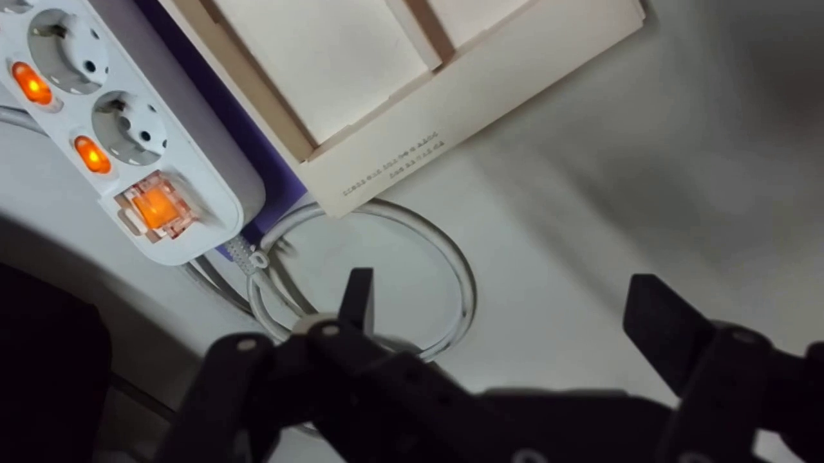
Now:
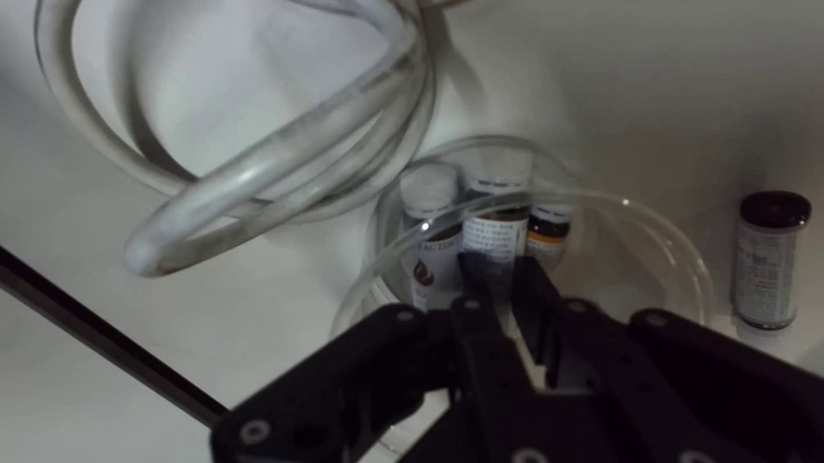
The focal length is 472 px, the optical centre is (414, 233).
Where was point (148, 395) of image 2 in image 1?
out of view
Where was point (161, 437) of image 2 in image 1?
out of view
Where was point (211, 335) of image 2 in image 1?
out of view
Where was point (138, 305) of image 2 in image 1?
out of view
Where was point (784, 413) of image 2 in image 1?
on the gripper
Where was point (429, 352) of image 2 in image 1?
on the gripper
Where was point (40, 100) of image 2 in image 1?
hidden
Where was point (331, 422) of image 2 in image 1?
on the gripper
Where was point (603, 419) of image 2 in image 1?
on the gripper
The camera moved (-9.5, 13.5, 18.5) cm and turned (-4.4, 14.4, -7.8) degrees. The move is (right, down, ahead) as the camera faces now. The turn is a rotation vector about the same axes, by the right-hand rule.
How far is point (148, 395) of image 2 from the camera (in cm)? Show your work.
Match in image 1: out of view, so can't triangulate
Estimated depth ~ 24.6 cm
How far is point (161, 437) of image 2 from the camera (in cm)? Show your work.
Match in image 1: out of view, so can't triangulate
Estimated depth ~ 26.5 cm
